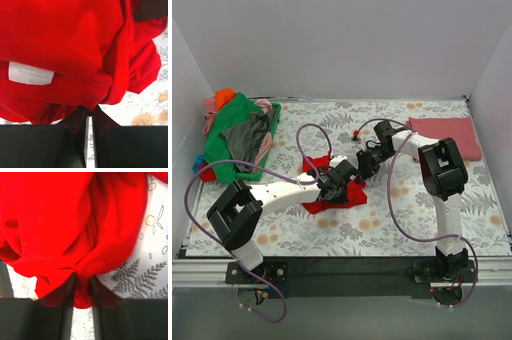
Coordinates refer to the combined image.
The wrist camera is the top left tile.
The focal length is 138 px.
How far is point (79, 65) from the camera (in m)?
0.10
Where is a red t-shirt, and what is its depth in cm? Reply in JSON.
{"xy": [58, 42], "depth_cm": 9.7}
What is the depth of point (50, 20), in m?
0.10
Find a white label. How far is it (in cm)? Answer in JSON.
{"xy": [31, 73], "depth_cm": 9.9}
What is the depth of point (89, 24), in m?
0.11
